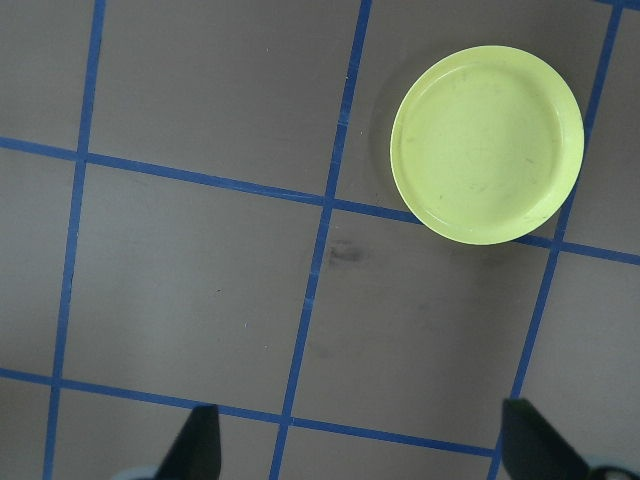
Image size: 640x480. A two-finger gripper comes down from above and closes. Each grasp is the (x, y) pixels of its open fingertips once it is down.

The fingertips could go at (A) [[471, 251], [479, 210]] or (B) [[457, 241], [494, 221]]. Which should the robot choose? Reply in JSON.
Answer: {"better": "A", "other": "too_narrow"}

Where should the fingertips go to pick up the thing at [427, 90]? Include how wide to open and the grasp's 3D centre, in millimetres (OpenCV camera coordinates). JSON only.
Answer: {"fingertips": [[538, 170], [578, 183]], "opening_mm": 44, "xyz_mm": [232, -62, 458]}

